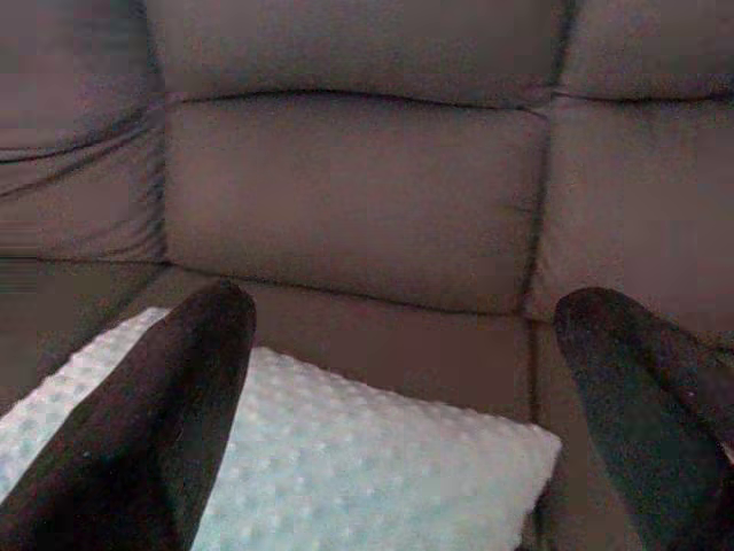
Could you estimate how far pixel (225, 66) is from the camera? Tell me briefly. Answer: Its depth is about 57.6 centimeters.
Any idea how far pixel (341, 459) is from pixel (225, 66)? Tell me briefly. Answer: It's about 49.4 centimeters.
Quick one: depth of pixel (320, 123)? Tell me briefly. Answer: 57.8 centimeters.
